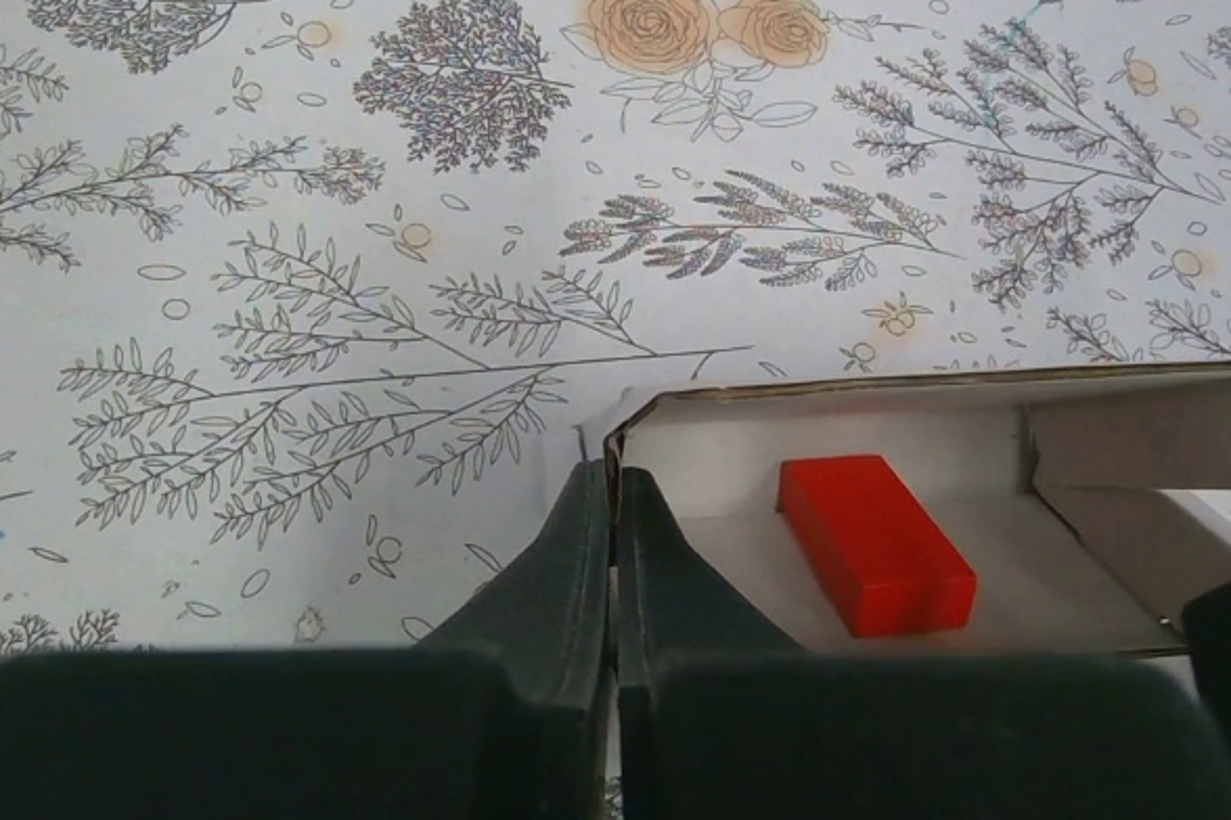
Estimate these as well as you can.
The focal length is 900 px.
The span of the red block at pixel (892, 572) from edge to edge is 3 cm.
Of the two, the box at pixel (1052, 461) and the red block at pixel (892, 572), the one nearest the camera is the red block.
